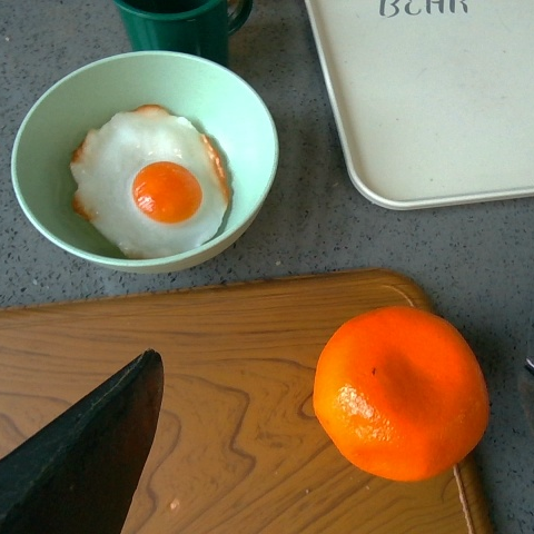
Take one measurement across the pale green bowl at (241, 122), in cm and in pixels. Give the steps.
True size ≈ 12.9 cm
Opposite edges: (11, 162), (277, 162)
Size in the image = 277 - 11 = 266 px
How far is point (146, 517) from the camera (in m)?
0.20
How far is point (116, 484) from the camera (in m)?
0.08
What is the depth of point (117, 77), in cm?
25.0
